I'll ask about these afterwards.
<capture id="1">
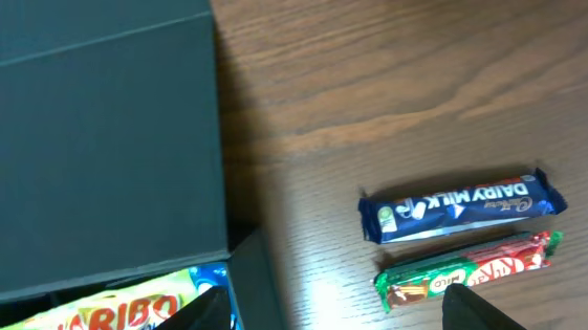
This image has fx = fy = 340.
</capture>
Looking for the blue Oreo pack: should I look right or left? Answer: Right
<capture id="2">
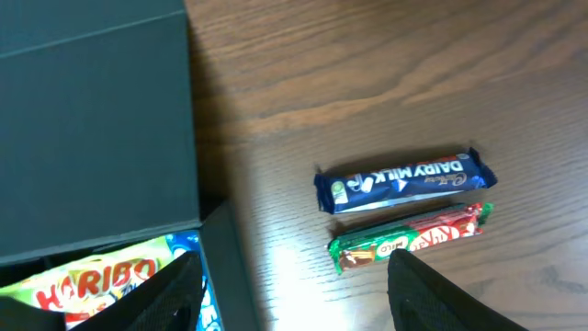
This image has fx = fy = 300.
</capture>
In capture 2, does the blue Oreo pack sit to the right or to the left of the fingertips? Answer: Right
